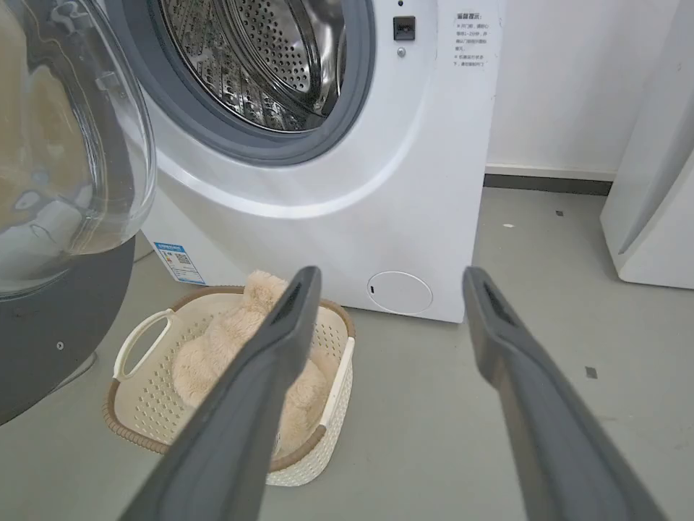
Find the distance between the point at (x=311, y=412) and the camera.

The camera is 477 millimeters from the point at (x=311, y=412).

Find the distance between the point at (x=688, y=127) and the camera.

The camera is 455 millimeters from the point at (x=688, y=127).

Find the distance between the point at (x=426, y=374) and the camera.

The camera is 585 millimeters from the point at (x=426, y=374).

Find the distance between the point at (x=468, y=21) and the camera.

The camera is 312 millimeters from the point at (x=468, y=21).

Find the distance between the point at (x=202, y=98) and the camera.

The camera is 550 millimeters from the point at (x=202, y=98).

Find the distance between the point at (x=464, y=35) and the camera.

The camera is 319 millimeters from the point at (x=464, y=35).

